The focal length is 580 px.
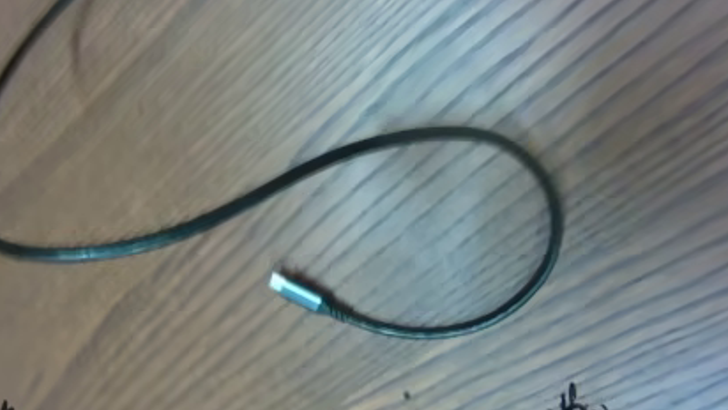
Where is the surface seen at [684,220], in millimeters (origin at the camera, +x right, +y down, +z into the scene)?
(127, 6, 244)

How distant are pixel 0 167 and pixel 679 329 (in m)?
0.366

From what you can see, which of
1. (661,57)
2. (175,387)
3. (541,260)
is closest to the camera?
(661,57)

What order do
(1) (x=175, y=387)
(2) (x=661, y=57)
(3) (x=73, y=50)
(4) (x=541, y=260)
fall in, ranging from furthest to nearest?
(1) (x=175, y=387), (3) (x=73, y=50), (4) (x=541, y=260), (2) (x=661, y=57)

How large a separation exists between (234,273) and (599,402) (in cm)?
18.5

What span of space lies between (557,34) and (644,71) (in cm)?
3.6

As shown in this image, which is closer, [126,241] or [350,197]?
[350,197]

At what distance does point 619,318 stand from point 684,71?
103mm

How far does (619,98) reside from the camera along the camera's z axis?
241 millimetres

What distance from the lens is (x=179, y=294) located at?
31.0 cm

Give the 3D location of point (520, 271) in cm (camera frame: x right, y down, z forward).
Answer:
(6.8, 3.0, 26.3)

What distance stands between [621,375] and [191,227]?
21.7 cm

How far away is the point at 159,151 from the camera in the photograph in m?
0.295

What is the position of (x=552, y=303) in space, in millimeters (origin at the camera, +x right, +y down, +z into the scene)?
(82, 44, 263)

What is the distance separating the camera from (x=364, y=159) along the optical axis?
0.270 m

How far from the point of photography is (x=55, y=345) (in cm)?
34.1

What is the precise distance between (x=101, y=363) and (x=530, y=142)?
275 millimetres

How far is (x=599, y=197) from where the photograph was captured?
250 mm

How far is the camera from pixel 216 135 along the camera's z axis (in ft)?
0.937

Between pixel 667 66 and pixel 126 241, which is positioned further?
pixel 126 241

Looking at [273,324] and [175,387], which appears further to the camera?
[175,387]

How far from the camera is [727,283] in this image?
245mm

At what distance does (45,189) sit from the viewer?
31.9 centimetres
